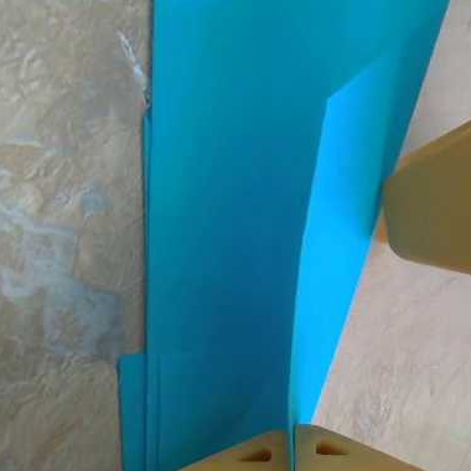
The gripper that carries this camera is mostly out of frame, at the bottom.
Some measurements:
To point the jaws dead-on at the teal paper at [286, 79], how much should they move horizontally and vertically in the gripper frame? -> left 0.1 centimeters; up 6.4 centimeters
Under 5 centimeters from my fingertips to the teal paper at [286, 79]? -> nope
